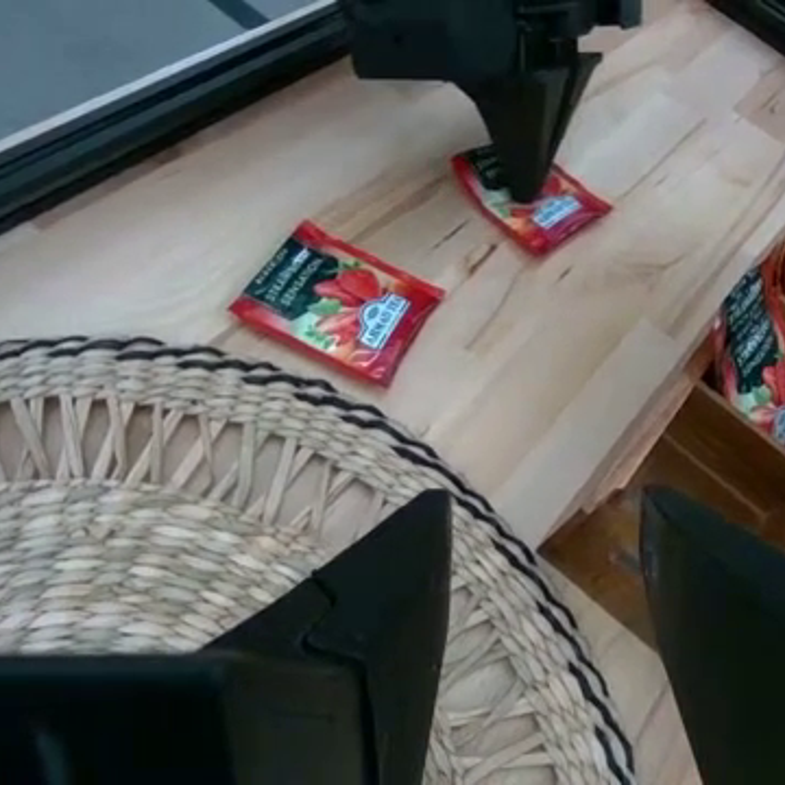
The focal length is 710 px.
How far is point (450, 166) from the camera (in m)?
0.383
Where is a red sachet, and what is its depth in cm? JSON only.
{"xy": [330, 302], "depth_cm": 31.3}
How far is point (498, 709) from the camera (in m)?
0.247
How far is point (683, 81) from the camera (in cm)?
48.8
